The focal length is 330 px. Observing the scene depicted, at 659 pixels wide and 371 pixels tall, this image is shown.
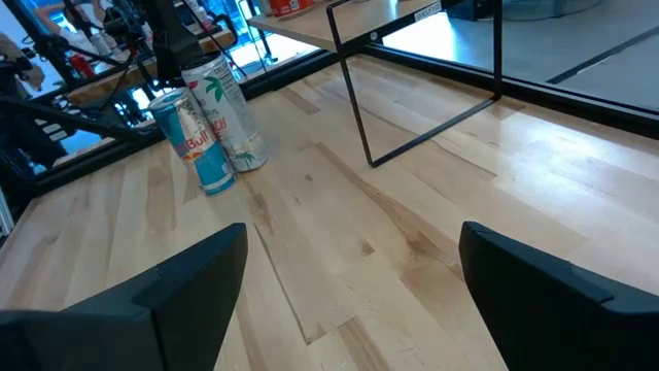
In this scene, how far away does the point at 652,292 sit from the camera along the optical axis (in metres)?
0.211

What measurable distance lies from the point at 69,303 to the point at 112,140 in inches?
17.86

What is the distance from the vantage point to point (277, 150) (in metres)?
0.502

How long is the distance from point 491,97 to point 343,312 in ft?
1.144

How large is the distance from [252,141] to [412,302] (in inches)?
12.11

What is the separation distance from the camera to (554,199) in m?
0.287

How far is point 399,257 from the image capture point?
0.945ft

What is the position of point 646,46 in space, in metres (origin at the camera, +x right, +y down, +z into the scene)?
(1.602, -0.696, 1.661)

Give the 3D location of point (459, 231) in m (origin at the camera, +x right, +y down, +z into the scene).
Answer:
(0.116, 0.039, 0.289)

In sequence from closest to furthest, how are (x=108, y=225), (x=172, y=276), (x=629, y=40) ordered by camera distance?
(x=172, y=276)
(x=108, y=225)
(x=629, y=40)

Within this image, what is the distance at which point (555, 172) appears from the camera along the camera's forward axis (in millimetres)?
310

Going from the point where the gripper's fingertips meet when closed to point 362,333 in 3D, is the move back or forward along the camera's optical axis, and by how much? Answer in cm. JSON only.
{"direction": "forward", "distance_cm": 13.5}

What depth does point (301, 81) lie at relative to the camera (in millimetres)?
714

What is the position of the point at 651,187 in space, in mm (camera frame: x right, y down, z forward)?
(264, 1, 269)

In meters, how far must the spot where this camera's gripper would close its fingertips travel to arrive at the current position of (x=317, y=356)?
0.169

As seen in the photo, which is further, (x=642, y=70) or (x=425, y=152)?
(x=642, y=70)

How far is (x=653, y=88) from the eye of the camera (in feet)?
4.543

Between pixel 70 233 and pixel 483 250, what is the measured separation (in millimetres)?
585

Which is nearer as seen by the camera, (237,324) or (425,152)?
(237,324)

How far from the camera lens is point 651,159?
0.950 feet

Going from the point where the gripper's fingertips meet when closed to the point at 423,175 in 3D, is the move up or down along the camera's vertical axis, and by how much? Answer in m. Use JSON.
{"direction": "up", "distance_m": 0.030}

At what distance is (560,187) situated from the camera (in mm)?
295

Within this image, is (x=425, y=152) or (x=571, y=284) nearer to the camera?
(x=571, y=284)

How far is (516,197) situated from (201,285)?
0.998ft

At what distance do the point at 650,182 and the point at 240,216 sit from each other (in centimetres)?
39.3

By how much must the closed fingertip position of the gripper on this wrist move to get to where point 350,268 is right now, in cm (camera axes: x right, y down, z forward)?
(1.1, 5.4, 18.4)

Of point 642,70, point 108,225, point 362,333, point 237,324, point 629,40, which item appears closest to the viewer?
point 362,333
